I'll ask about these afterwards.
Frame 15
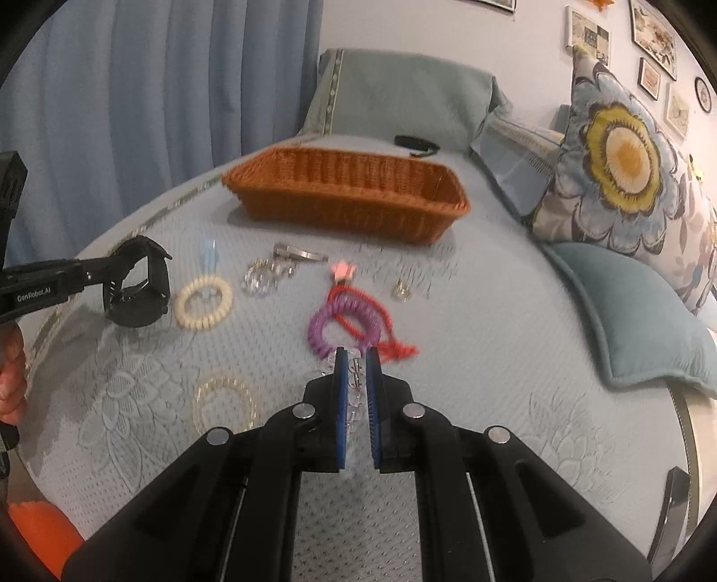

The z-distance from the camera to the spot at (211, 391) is 160 mm.
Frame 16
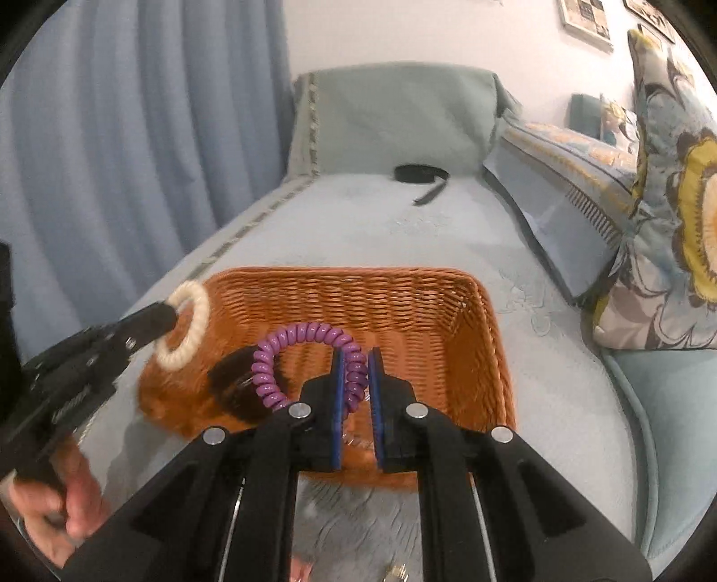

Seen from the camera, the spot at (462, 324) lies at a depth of 242 mm.
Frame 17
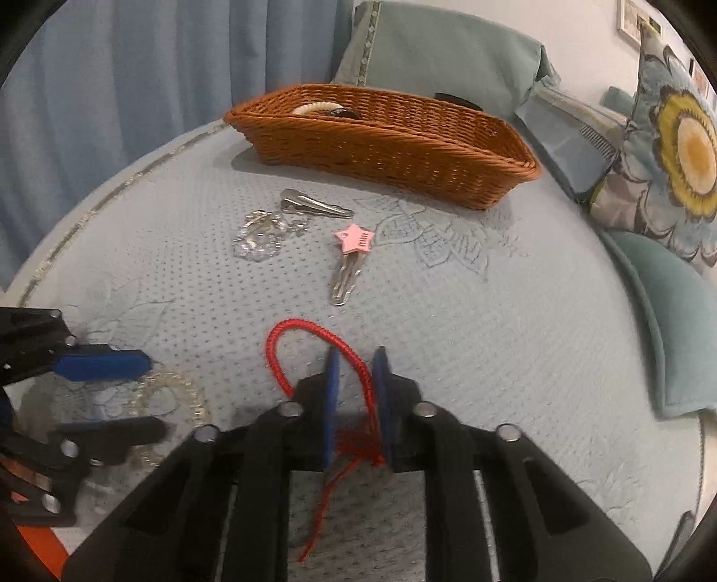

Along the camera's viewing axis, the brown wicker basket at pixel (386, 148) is 195 mm out.
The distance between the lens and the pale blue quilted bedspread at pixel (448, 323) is 145 mm.
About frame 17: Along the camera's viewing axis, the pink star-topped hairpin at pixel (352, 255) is 164 mm out.
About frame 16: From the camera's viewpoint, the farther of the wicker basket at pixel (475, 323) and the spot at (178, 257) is the spot at (178, 257).
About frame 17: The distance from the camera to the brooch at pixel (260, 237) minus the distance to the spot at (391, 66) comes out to -648 mm.
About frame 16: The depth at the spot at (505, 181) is 664 mm.
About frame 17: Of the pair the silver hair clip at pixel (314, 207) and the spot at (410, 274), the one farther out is the silver hair clip at pixel (314, 207).
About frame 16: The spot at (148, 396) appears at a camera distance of 165 mm.
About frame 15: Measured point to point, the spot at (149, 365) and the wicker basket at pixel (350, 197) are 236 mm apart.
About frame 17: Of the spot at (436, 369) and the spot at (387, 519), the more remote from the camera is the spot at (436, 369).
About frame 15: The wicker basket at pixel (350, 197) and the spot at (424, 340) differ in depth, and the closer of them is the spot at (424, 340).
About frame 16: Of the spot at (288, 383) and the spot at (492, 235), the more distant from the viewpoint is the spot at (492, 235).
